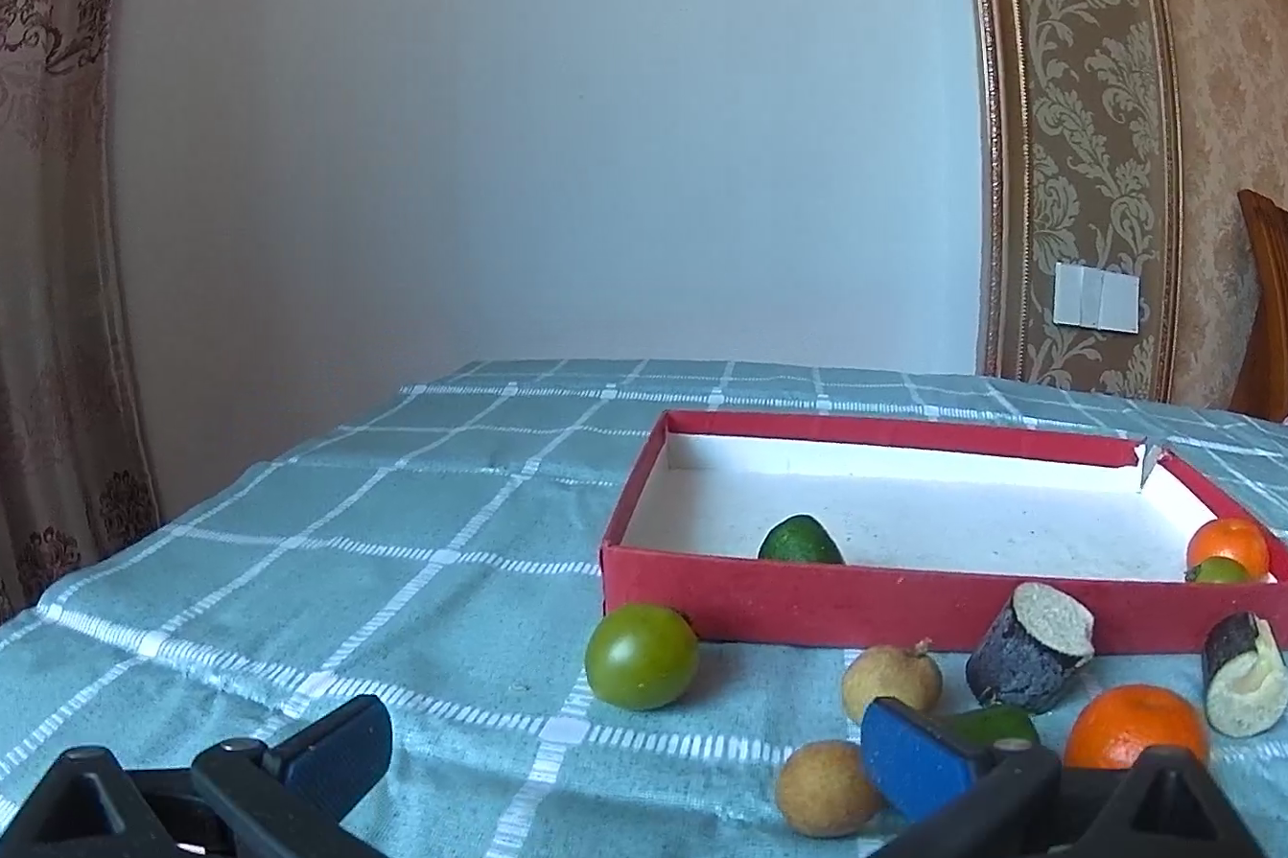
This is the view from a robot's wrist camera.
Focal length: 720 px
If the green tomato located at 642,658 had been mistakenly moved to exactly where the small green fruit located at 1219,572 is, which way would it need to go back in the image, left or right? Answer: left
If you listed the objects in the order a Hebrew reader scans a line, which comes last, the green tomato located at 642,658 or the small green fruit located at 1219,572? Answer: the green tomato
